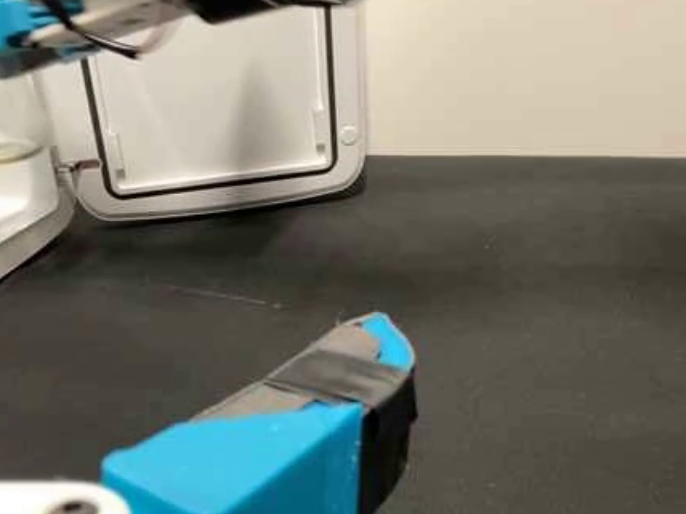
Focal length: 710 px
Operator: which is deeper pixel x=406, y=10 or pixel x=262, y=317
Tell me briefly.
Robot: Pixel x=406, y=10 is farther.
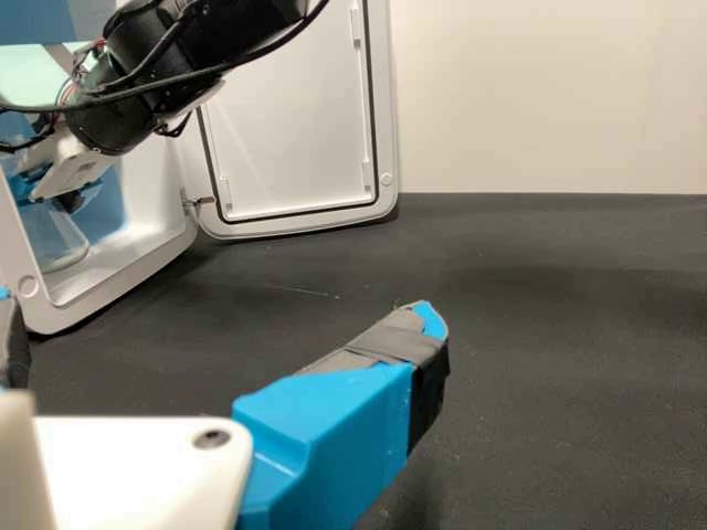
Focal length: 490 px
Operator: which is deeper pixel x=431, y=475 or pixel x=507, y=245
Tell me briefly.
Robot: Pixel x=507, y=245 is farther.
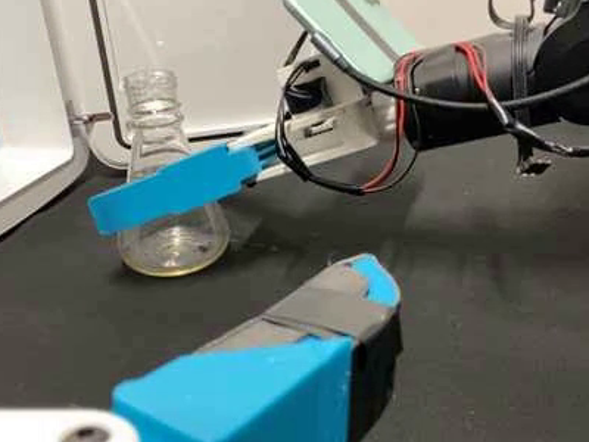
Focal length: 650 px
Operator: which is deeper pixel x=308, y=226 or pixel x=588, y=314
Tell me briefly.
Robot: Pixel x=308, y=226 is farther.
